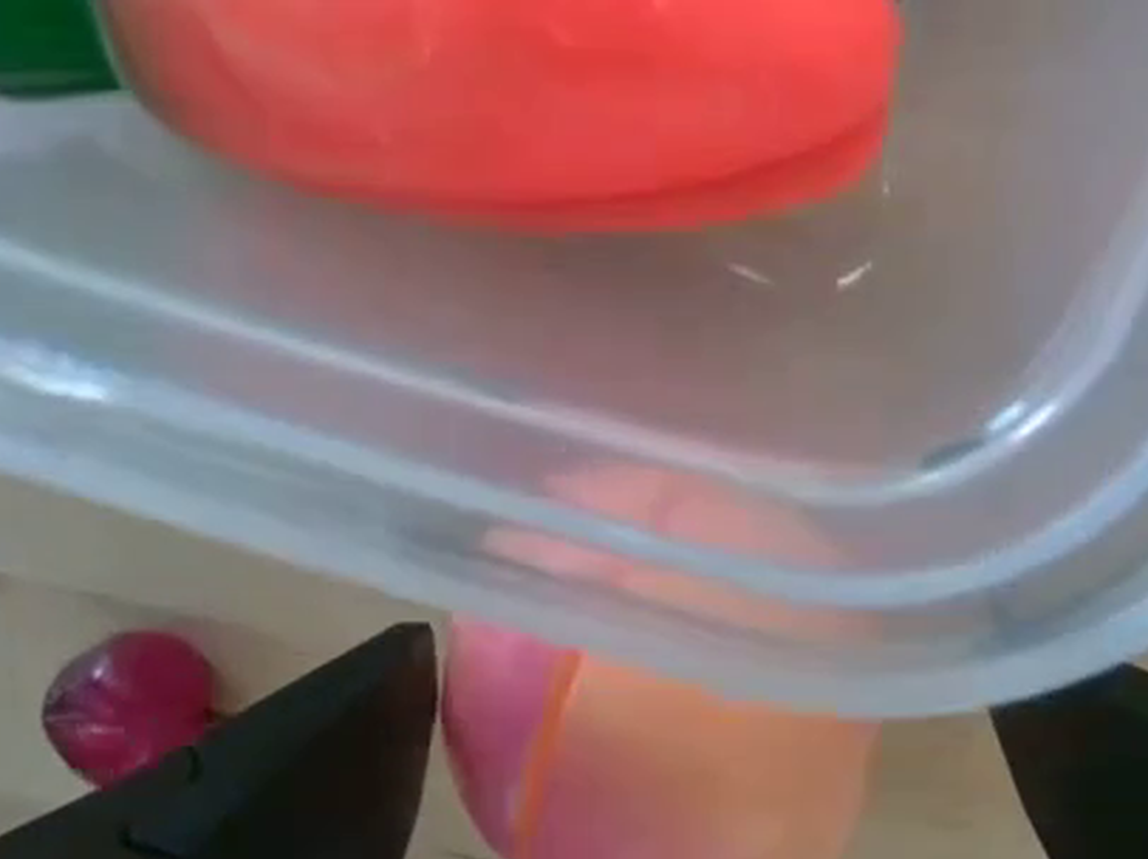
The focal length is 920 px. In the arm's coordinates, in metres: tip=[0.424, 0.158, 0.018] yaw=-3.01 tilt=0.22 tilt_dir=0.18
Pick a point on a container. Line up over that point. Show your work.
Container: at (861, 453)
Going straight down, the gripper lands at: (740, 664)
Error right in the picture ≈ 0.013 m
Error up in the picture ≈ 0.020 m
Picture right, in the arm's axes = (cos(yaw), sin(yaw)) = (cos(-3.01), sin(-3.01)) = (-0.991, -0.131)
Picture up, in the arm's axes = (-sin(yaw), cos(yaw)) = (0.131, -0.991)
Move = error right × picture right + error up × picture up = 0.013 × (-0.991, -0.131) + 0.020 × (0.131, -0.991) = (-0.010, -0.022) m
Target = tip + move = (0.424, 0.158) + (-0.010, -0.022) = (0.414, 0.136) m
Length of the move = √((-0.010)² + (-0.022)²) = 0.024 m
Lined up before moving (within 0.02 m)? 0.024 ≥ 0.02, so no
